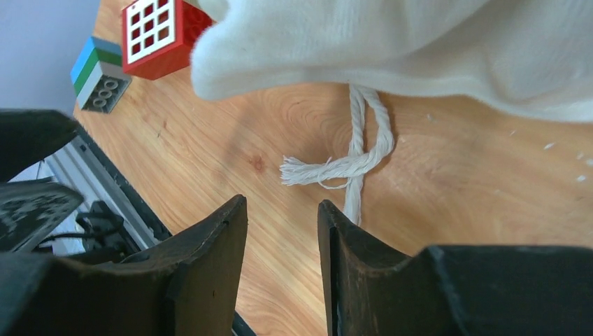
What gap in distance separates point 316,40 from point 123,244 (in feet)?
1.116

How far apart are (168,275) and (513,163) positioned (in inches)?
6.19

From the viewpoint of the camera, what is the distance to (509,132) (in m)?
0.144

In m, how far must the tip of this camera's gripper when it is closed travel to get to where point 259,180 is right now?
0.086

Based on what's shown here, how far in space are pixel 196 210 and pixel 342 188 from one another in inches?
5.79

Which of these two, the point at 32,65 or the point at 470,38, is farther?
the point at 32,65

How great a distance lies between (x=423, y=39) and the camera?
0.081 metres

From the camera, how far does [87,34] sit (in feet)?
1.435

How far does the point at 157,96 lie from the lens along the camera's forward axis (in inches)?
12.29

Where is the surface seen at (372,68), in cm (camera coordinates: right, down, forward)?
(2.6, -3.2, 9.7)

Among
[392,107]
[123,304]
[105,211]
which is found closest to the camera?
[123,304]

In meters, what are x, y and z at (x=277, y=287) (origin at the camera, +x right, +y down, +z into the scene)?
(-0.011, 0.089, 0.220)

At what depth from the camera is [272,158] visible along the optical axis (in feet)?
0.739

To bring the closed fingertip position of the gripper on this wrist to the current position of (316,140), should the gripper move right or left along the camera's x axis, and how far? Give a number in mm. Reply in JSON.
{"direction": "right", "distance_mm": 21}

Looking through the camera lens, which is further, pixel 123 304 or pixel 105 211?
pixel 105 211

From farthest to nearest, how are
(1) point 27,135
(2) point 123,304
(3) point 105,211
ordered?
(3) point 105,211, (1) point 27,135, (2) point 123,304

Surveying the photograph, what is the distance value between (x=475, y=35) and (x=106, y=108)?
403mm

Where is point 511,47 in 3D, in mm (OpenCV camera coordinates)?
(58, -31, 78)

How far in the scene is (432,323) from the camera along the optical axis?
0.033 meters

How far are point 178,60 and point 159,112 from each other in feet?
0.213

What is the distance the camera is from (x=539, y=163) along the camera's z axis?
0.138 metres

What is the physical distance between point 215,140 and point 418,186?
0.171 m

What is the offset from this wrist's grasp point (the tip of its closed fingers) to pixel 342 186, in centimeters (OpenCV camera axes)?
(3.7, -0.5, 4.3)

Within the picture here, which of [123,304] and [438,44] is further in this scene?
[438,44]

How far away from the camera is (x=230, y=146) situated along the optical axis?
25.0cm

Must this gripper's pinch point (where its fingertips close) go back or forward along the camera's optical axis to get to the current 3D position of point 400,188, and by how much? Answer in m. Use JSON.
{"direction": "forward", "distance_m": 0.023}

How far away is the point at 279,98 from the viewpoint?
0.732ft
